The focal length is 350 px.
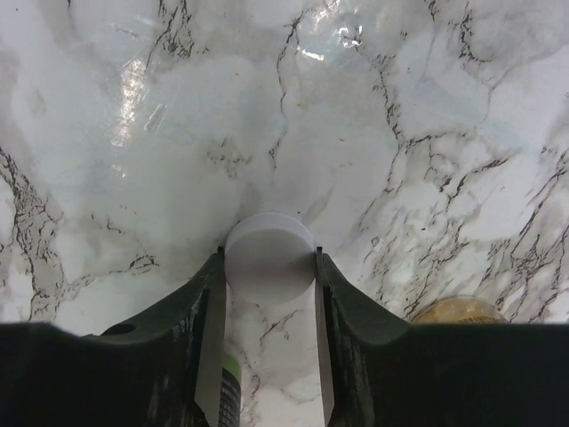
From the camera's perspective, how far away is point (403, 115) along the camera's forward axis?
130mm

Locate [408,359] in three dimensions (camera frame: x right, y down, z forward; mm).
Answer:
(14, 17, 40)

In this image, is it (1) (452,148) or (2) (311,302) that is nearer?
(1) (452,148)

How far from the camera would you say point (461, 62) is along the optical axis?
0.12 meters

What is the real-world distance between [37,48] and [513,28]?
0.16m

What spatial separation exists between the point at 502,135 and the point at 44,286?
20.2 centimetres

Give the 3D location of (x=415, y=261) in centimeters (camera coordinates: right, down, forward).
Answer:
(5.9, 2.1, 16.0)

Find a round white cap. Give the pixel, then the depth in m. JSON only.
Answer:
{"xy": [269, 258], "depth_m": 0.142}

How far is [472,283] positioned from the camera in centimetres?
16.9

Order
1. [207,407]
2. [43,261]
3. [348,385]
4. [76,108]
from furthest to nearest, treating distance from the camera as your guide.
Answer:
[43,261] > [76,108] > [207,407] > [348,385]

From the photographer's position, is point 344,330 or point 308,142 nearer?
point 344,330

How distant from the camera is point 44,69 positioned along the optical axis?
0.12 meters

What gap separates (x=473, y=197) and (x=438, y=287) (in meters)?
0.05

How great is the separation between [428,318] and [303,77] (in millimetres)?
126

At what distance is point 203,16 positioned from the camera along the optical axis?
111 millimetres

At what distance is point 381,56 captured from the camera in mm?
120

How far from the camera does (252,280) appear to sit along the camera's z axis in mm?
147

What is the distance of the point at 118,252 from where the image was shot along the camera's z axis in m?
0.15
